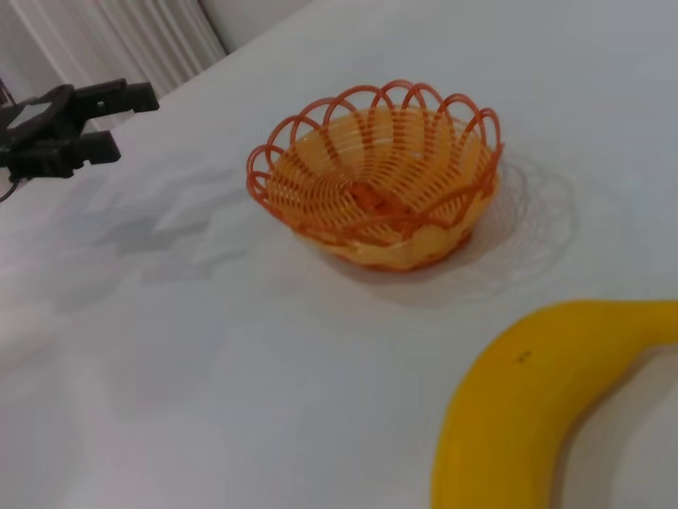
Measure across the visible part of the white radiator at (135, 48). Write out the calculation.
Real size ≈ 41.0 cm
Edges: (41, 48), (222, 48)
Apparent size = 222 − 41 = 181 px
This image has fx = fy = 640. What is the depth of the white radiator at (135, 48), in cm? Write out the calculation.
Depth = focal length × real size / apparent size = 640 × 41.0 / 181 = 145.0 cm
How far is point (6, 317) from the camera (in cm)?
47.3
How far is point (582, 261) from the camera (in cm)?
28.9
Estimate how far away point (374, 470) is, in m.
0.24
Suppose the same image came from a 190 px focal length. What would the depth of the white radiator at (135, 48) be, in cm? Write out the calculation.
Depth = focal length × real size / apparent size = 190 × 41.0 / 181 = 43.0 cm
